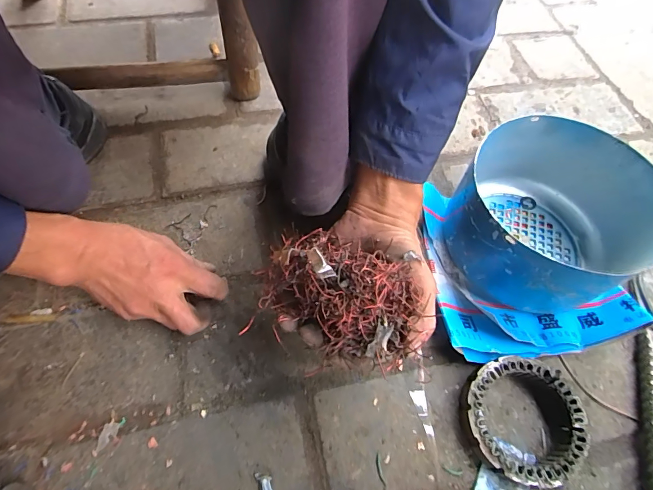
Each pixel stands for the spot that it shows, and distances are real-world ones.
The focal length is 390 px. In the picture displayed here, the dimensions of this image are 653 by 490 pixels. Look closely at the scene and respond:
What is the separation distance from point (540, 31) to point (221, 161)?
2.195 feet

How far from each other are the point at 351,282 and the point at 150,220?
31.8cm

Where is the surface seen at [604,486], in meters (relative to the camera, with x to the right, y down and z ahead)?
(0.265, 0.231, 0.379)

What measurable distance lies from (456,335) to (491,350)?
1.78 inches

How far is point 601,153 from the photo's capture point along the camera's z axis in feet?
1.48

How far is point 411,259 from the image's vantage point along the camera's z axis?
0.31 meters

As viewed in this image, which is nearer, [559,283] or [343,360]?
[343,360]

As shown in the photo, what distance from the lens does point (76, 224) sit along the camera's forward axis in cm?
34.5

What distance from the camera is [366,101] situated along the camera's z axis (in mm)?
308

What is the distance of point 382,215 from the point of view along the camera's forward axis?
333 mm

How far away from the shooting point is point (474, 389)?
384 millimetres

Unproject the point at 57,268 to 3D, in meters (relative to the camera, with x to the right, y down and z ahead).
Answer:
(-0.234, 0.020, 0.335)

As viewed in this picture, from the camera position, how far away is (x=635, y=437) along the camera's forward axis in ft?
1.31

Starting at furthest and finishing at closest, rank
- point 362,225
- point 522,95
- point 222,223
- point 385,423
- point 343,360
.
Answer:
point 522,95 → point 222,223 → point 385,423 → point 362,225 → point 343,360

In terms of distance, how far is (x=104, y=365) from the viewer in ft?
1.29

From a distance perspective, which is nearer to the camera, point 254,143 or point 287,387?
point 287,387

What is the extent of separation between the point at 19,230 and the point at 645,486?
1.956 ft

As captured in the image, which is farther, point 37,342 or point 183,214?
point 183,214

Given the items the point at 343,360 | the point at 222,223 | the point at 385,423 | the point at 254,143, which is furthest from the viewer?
the point at 254,143

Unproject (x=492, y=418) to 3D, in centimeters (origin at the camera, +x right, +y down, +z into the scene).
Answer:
(16.7, 17.5, 39.8)

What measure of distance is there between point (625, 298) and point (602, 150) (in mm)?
167

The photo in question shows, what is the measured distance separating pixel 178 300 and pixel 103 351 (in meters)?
0.11

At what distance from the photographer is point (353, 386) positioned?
0.40 m
